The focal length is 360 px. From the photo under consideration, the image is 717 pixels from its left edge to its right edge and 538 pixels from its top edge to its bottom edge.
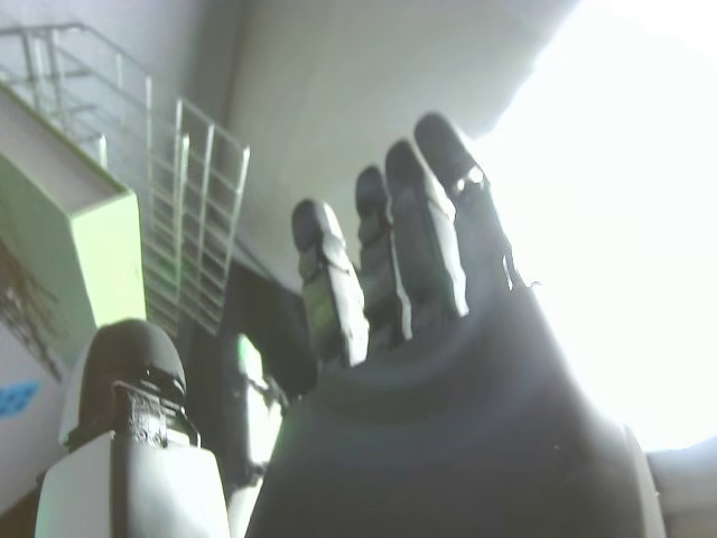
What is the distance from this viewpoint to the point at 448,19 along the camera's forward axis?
29.8 cm

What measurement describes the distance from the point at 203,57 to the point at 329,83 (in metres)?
0.113

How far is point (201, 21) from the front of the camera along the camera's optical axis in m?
0.295

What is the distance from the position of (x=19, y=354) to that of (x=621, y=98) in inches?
22.77

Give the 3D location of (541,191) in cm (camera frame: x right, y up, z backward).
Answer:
(16.0, 8.7, -35.8)

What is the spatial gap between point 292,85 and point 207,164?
0.570 feet

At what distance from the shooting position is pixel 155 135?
12.39 inches

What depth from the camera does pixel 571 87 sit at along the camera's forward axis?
302 millimetres

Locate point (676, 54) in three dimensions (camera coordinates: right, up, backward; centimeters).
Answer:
(22.8, 17.3, -27.2)

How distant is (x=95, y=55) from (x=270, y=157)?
0.617 ft

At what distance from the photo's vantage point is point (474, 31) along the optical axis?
29.8 cm

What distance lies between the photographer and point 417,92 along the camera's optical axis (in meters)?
0.332

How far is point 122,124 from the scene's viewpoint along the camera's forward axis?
0.286m

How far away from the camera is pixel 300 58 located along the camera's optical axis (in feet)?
1.128

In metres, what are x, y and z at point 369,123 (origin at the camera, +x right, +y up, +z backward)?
(-0.010, 0.154, -0.361)

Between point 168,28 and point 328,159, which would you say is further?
point 328,159

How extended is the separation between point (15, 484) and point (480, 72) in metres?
0.744

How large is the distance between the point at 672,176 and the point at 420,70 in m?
0.244

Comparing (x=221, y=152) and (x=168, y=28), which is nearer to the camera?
(x=168, y=28)

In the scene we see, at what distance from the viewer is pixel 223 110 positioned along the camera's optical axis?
382 millimetres

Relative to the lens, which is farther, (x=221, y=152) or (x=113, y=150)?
(x=221, y=152)
